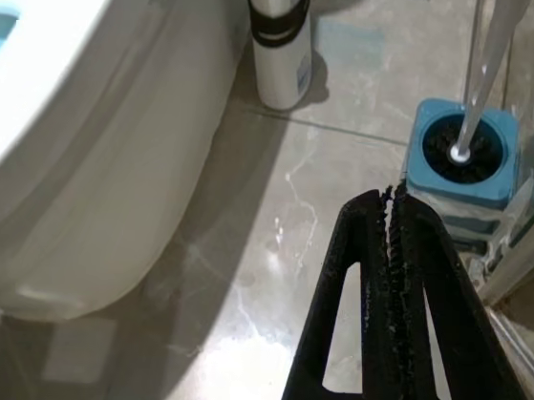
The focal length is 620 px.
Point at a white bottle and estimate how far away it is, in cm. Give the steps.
Pixel: (281, 32)
Opposite edges: (250, 9), (308, 6)
Size in the image = sqrt((308 - 250)^2 + (9 - 6)^2) = 58 px
Real size ≈ 5.8 cm
Depth = focal length * real size / size in the image = 620 * 5.8 / 58 = 62.0 cm
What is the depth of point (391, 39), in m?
0.796
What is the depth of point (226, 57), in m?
0.702
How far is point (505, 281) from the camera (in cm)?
55.4
